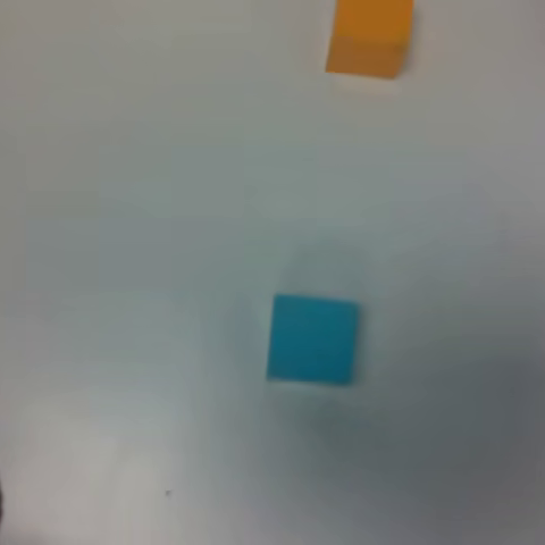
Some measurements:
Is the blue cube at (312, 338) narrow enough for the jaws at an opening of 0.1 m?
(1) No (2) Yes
(2) Yes
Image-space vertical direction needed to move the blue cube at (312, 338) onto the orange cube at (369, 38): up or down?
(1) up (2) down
(1) up
